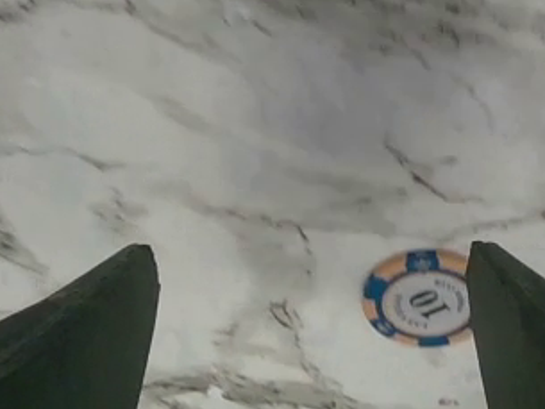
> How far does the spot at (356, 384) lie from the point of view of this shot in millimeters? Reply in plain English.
About 246 millimeters.
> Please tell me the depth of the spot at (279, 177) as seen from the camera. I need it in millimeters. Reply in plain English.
Estimated at 193 millimeters.
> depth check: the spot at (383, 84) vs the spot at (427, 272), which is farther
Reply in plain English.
The spot at (427, 272) is further away.
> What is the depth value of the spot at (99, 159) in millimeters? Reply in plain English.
Depth: 198 millimeters.
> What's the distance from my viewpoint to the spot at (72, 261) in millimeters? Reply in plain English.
Close to 225 millimeters.
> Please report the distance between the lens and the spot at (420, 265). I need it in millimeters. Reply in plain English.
I'd say 206 millimeters.
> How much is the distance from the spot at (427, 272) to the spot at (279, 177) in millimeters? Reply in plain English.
The distance is about 54 millimeters.
